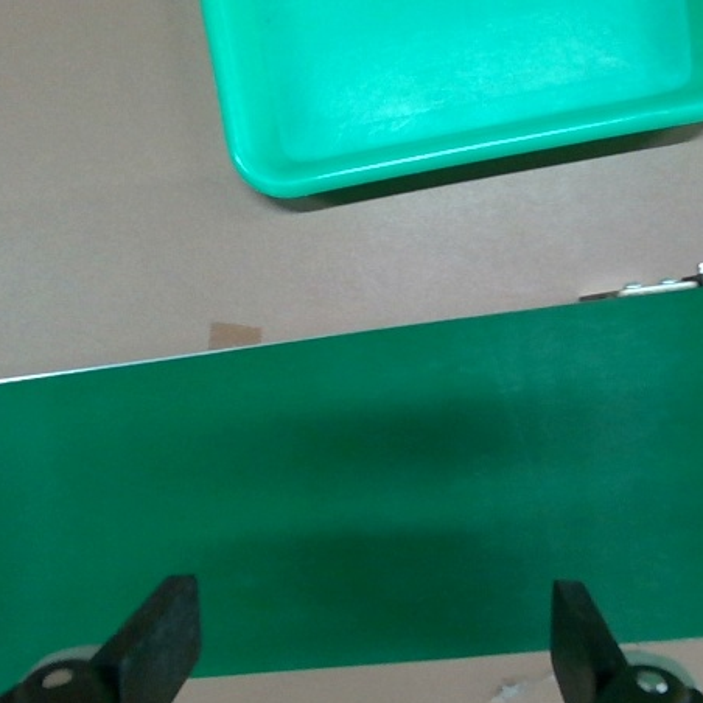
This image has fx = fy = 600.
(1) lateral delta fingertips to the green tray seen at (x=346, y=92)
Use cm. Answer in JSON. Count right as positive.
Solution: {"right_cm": -2.6}
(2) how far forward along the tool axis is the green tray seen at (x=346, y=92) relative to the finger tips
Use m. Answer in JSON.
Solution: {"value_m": 0.170}
